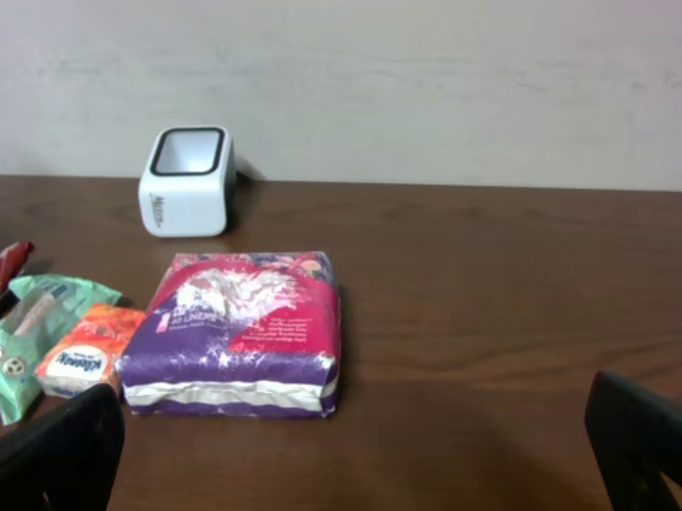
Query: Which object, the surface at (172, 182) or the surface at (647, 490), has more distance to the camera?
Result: The surface at (172, 182)
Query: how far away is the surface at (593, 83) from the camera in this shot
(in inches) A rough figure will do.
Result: Around 20 inches
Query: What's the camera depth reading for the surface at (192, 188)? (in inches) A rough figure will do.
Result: Around 18 inches
